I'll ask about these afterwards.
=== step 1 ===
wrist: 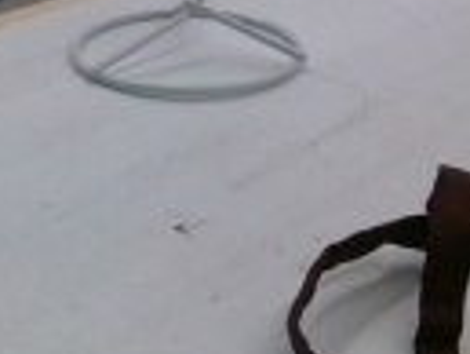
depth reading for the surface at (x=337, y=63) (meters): 0.469
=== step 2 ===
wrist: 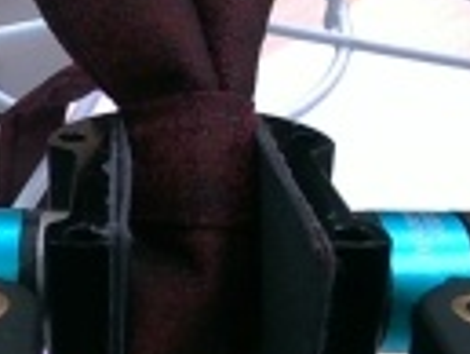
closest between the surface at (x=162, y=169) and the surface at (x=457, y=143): surface at (x=162, y=169)
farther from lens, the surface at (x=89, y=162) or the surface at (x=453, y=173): surface at (x=453, y=173)
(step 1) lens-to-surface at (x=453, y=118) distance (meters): 0.411
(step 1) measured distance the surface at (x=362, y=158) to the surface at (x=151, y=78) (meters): 0.134
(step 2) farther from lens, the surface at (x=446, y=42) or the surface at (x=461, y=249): surface at (x=446, y=42)
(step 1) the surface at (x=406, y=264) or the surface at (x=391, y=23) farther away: surface at (x=391, y=23)
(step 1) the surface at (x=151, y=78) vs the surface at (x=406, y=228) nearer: surface at (x=406, y=228)
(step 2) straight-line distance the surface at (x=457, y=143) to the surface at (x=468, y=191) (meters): 0.039
